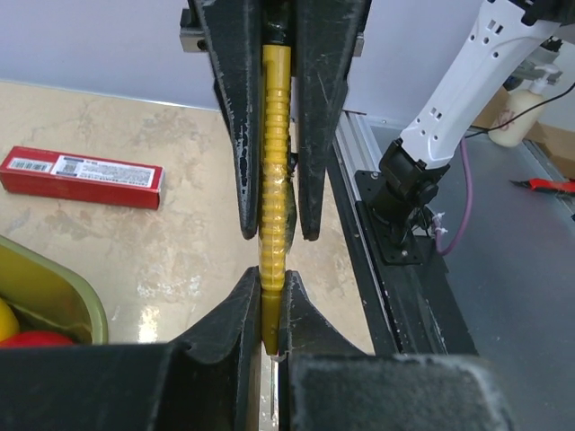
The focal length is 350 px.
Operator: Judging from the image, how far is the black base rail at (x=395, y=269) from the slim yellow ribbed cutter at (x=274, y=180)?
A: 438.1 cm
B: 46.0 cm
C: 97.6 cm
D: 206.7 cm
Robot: B
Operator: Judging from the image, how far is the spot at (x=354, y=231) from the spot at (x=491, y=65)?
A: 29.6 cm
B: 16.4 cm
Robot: A
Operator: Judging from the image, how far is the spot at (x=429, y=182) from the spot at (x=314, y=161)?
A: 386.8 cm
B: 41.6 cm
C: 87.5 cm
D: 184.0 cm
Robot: B
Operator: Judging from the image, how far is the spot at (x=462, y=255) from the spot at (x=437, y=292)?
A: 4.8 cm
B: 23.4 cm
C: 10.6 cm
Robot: C
